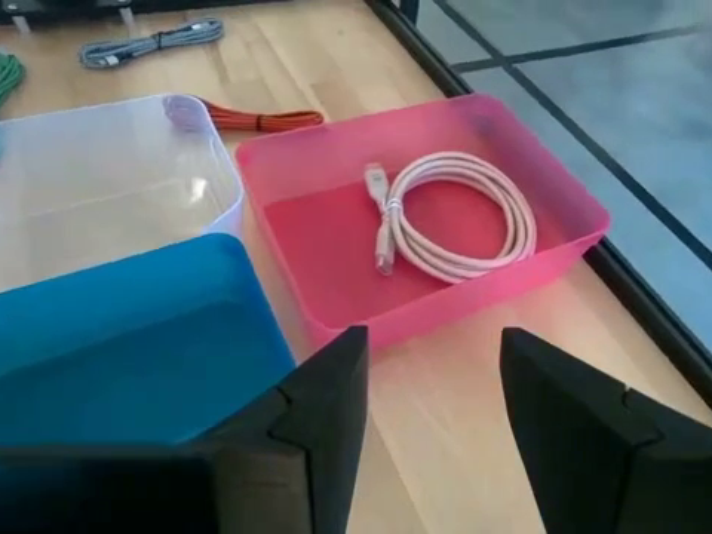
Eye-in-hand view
[INFO] estimated depth of the spot at pixel [561, 233]: 0.417 m
[INFO] depth to the spot at pixel [328, 244]: 0.415 m
[INFO] the spot at pixel [376, 310] depth: 0.379 m
[INFO] depth order the spot at pixel [460, 454] vs the spot at pixel [109, 129] - farther: the spot at pixel [109, 129]
[INFO] the spot at pixel [181, 310] depth (from camera): 0.365 m
[INFO] camera-to-spot at pixel [516, 470] distance: 0.315 m
